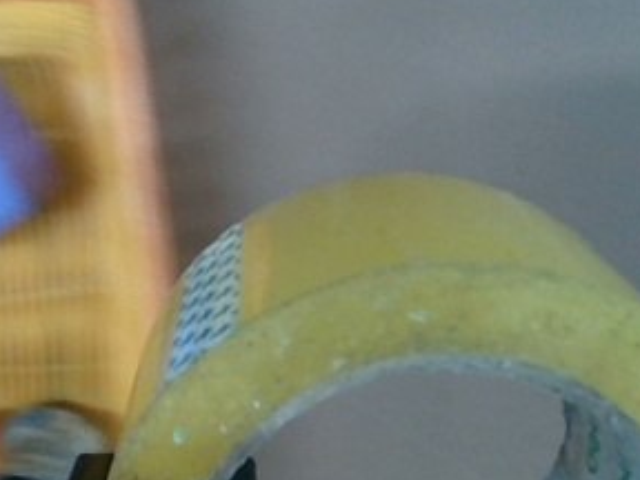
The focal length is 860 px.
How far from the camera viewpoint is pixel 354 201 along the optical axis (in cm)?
14.9

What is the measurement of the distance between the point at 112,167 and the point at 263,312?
218 mm

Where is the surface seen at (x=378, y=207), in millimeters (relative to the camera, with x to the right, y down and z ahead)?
(9, -5, 145)

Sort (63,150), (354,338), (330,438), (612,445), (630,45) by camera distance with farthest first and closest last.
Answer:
(330,438) → (630,45) → (63,150) → (612,445) → (354,338)

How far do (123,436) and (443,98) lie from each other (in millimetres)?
264

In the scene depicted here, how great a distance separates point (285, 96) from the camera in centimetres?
36.2

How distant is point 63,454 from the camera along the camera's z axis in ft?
1.161

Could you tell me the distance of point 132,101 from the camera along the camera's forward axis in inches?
11.59

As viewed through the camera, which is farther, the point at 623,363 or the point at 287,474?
the point at 287,474

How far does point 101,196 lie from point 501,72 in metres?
0.174

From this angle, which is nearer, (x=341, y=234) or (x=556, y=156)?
(x=341, y=234)

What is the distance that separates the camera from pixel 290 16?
35.3 centimetres

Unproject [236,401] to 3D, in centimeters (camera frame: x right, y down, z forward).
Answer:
(-1.3, 2.4, 13.0)

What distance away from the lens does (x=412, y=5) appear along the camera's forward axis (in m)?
0.357

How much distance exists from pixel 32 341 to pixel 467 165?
0.207m

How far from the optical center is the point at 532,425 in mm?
416

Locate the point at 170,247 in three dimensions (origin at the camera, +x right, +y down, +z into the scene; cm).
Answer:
(-6.6, 0.3, 37.5)

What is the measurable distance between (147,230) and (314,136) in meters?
0.095

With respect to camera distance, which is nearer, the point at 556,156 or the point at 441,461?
the point at 556,156

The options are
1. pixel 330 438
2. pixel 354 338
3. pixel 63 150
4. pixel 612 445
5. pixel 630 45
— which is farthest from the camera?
pixel 330 438

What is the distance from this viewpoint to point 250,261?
14.4cm

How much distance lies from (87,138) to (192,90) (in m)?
0.050

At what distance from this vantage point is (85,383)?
1.267 ft
